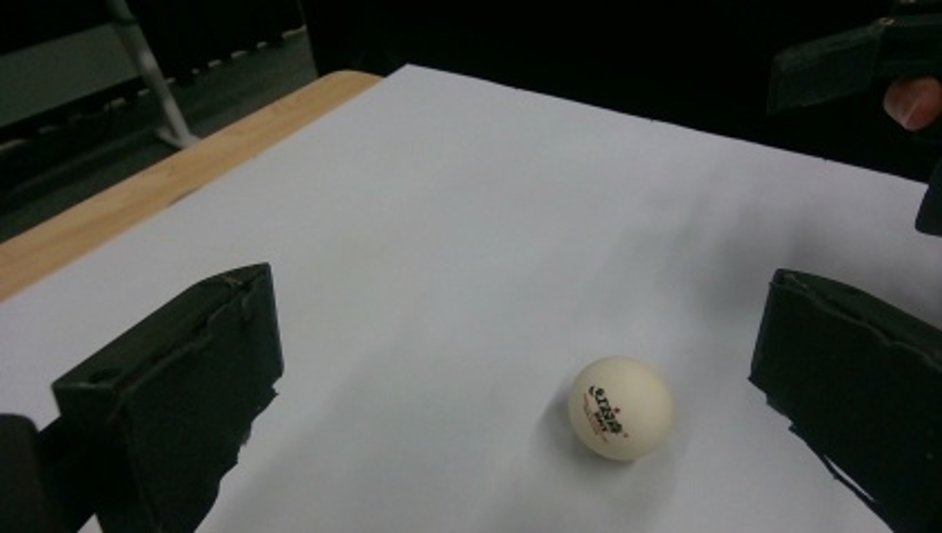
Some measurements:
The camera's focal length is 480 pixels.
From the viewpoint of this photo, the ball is 17 centimetres away.
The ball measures 4 centimetres across.
